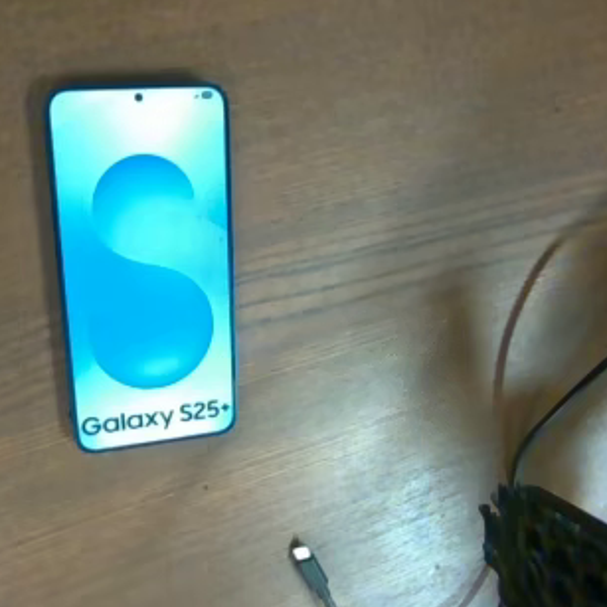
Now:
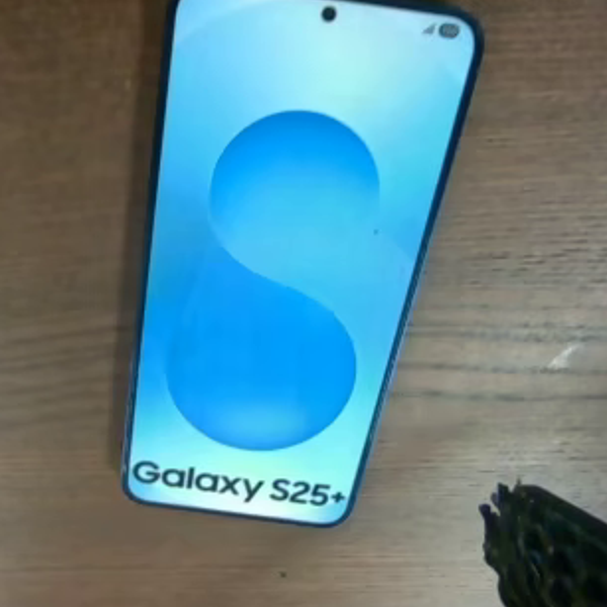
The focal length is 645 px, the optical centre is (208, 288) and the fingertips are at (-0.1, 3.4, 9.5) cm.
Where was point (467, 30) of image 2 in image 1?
[216, 92]
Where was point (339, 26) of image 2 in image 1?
[146, 103]
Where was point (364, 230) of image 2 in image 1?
[193, 219]
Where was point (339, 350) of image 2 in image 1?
[198, 302]
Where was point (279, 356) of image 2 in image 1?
[162, 315]
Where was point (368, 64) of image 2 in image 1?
[168, 120]
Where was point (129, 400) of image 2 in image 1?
[68, 376]
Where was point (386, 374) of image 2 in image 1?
[231, 312]
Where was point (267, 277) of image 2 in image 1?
[144, 263]
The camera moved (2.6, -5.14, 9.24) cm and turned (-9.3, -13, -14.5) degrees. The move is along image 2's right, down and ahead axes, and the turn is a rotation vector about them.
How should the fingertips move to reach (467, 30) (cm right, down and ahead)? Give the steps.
Same point in image 1: (216, 92)
Lens distortion: small
Without the rotation = (216, 92) rotated by (9.3, 13, 14.5) degrees = (439, -10)
Shift in y = -10 − 30 = -40 px
Pixels from centre = -10 − 288 = -298 px
Depth = (focal length × move down − pixels from centre × move ahead) / shift = (645 × (-5.14) − (-298) × 9.24) / (-40) = (-3315.3 − (-2753.52)) / (-40) = -561.78 / (-40) = 14.0 cm
Right of the camera = (x − centre x) × depth / focal length = (467 − 208) × 14.0 / 645 = 5.6 cm
Down from the camera = (y − centre y) × depth / focal length = (30 − 288) × 14.0 / 645 = -5.6 cm
From the fingertips = (right, down, depth) − fingertips = (5.6, -5.6, 14.0) − (-0.1, 3.4, 9.5) = (5.7, -9.0, 4.5) cm
Is that point where the fingertips would close? no
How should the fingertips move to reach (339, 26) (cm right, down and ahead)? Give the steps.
Same point in image 1: (146, 103)
Lens distortion: small
Without the rotation = (146, 103) rotated by (9.3, 13, 14.5) degrees = (359, -11)
Shift in y = -11 − 26 = -37 px
Pixels from centre = -11 − 288 = -299 px
Depth = (focal length × move down − pixels from centre × move ahead) / shift = (645 × (-5.14) − (-299) × 9.24) / (-37) = (-3315.3 − (-2762.76)) / (-37) = -552.54 / (-37) = 14.9 cm
Right of the camera = (x − centre x) × depth / focal length = (339 − 208) × 14.9 / 645 = 3.0 cm
Down from the camera = (y − centre y) × depth / focal length = (26 − 288) × 14.9 / 645 = -6.1 cm
From the fingertips = (right, down, depth) − fingertips = (3.0, -6.1, 14.9) − (-0.1, 3.4, 9.5) = (3.1, -9.5, 5.4) cm
Is that point where the fingertips would close? no
